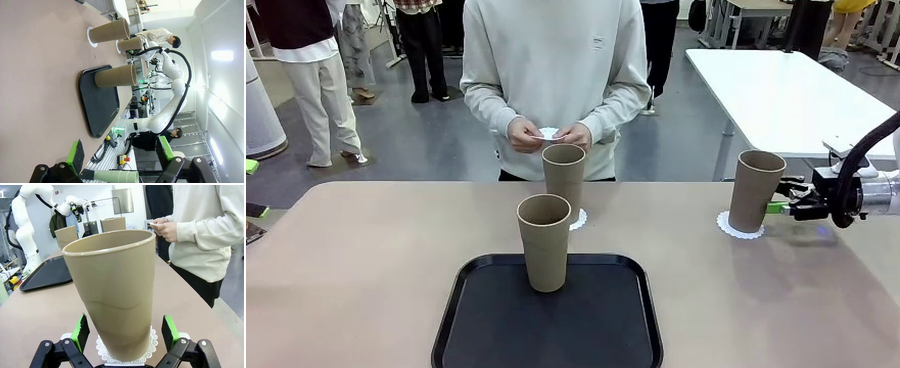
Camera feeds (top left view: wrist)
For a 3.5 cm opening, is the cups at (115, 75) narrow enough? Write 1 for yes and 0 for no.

0

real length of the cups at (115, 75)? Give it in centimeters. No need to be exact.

17 cm

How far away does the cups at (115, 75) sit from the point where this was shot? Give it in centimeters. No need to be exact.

51 cm

